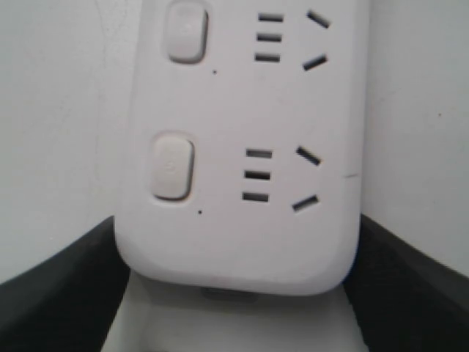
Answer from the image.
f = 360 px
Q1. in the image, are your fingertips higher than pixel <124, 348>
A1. Yes

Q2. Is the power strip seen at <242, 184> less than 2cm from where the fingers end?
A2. No

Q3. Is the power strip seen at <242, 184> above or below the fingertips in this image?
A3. Above

